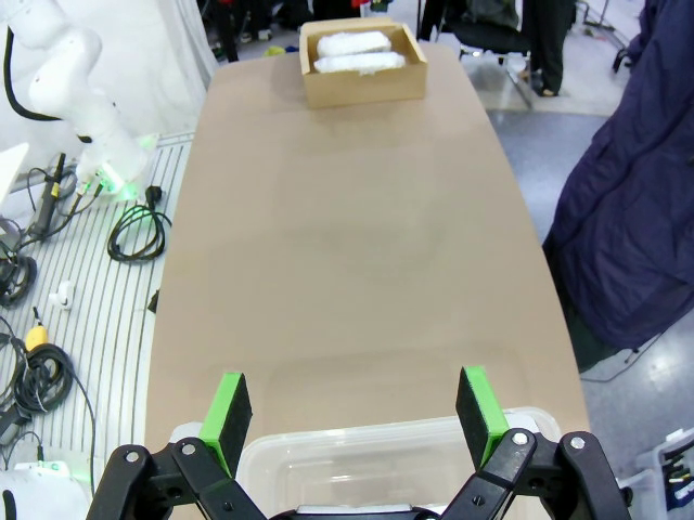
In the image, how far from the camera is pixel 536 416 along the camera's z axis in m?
0.349

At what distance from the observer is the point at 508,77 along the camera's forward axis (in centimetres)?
226.6

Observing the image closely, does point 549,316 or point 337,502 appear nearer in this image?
point 337,502

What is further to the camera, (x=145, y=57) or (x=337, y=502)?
(x=145, y=57)

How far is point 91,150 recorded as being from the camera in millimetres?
771

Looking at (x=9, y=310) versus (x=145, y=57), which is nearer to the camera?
(x=9, y=310)

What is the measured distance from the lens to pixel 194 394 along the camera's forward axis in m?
0.488

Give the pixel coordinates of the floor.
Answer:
(515, 168)

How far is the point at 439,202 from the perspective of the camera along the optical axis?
2.040 ft

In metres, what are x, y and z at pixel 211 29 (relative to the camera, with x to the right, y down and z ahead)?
(-0.923, -1.636, 2.246)

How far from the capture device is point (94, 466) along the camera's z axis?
0.550 metres

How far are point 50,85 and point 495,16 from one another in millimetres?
2238

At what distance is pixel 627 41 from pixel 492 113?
2.402 metres

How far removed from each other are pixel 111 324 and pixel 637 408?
1808 millimetres

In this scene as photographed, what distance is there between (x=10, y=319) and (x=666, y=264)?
4.359 feet

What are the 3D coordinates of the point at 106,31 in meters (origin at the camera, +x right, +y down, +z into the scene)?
(-1.132, -1.118, 1.372)

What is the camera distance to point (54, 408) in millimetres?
604

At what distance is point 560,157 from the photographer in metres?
1.882
